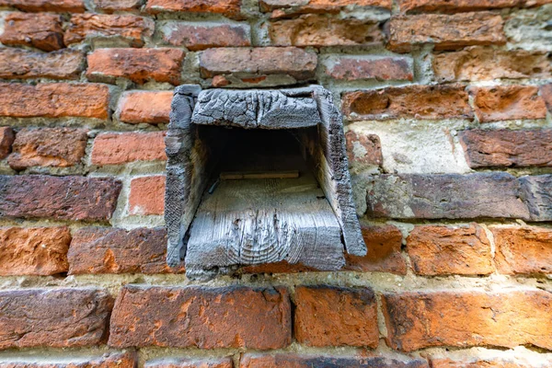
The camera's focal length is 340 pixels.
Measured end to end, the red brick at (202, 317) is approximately 230 millimeters.
